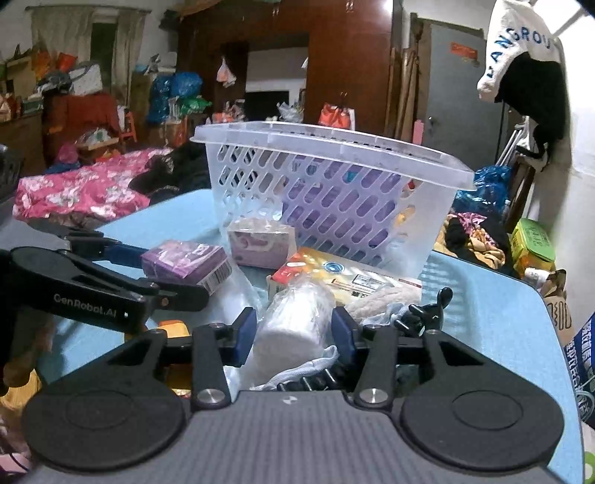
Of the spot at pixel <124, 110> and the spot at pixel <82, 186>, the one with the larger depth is the spot at pixel <124, 110>.
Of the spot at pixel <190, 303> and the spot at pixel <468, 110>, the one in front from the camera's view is the spot at pixel <190, 303>.
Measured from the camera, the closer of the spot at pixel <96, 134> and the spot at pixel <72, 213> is the spot at pixel <72, 213>.
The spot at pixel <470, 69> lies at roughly 177 cm from the camera.
